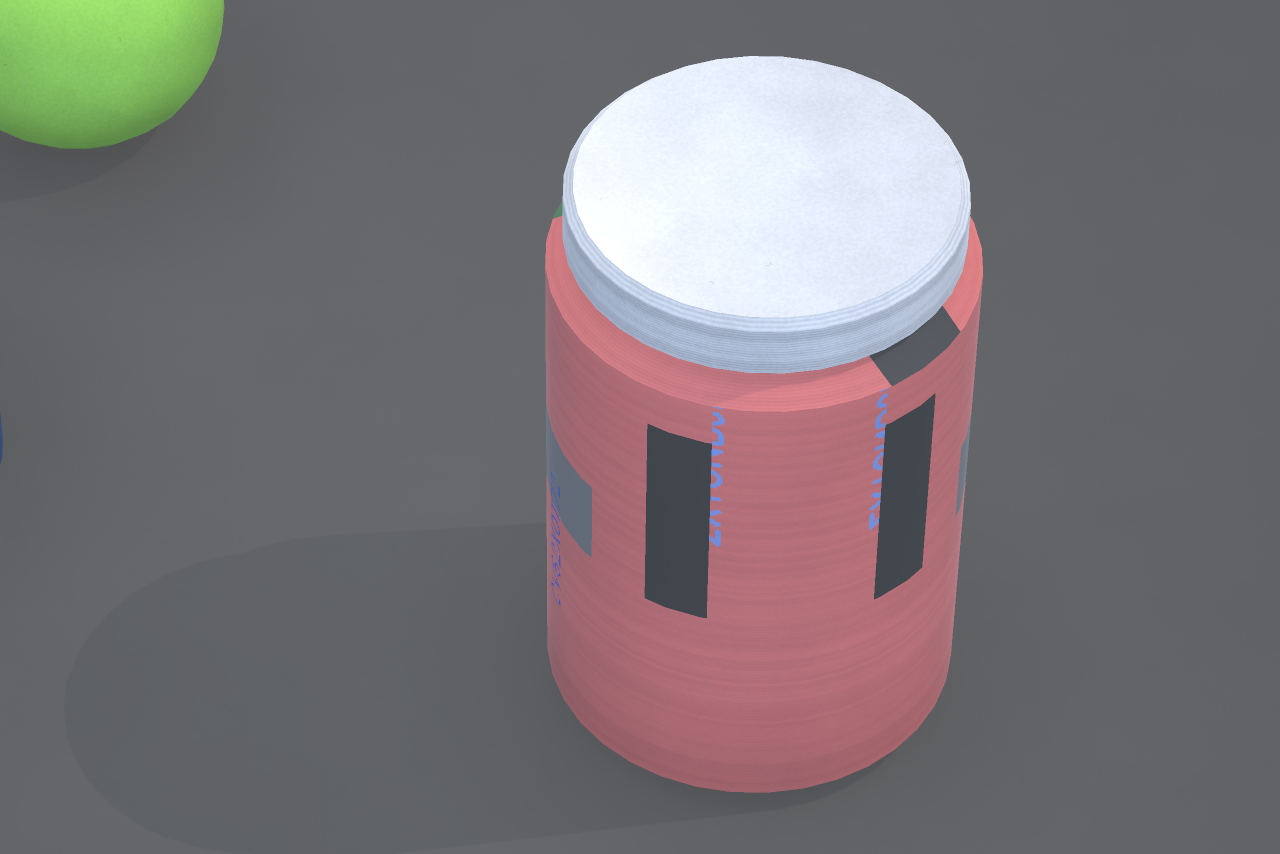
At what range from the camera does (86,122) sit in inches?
43.95

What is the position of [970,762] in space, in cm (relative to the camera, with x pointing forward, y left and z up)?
(101.2, -7.1, -7.2)

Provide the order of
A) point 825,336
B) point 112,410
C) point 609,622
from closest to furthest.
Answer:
point 825,336 → point 609,622 → point 112,410

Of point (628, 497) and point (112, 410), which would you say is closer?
point (628, 497)

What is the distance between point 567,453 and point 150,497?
0.468 ft

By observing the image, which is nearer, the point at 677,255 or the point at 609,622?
the point at 677,255

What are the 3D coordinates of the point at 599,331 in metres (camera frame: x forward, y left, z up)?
(0.928, 0.008, 0.019)

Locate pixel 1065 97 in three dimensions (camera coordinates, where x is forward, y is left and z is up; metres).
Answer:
(1.164, -0.105, 0.081)

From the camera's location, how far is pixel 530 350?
3.606ft

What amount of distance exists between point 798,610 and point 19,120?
10.41 inches

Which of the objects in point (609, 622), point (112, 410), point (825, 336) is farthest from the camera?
point (112, 410)

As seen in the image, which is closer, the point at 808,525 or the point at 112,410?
the point at 808,525

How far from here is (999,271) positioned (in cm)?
112.0

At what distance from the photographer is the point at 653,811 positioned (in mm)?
1001

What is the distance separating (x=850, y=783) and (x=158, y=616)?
0.158m

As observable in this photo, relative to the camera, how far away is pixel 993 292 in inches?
43.88

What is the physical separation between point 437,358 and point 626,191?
0.174 m

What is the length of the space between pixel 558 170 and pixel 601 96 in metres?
0.029

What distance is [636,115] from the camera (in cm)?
94.7

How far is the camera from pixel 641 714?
3.248 feet

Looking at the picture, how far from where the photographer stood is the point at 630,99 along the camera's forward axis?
950mm

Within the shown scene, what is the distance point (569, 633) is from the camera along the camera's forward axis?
3.270ft

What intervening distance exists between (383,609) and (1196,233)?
22.6cm
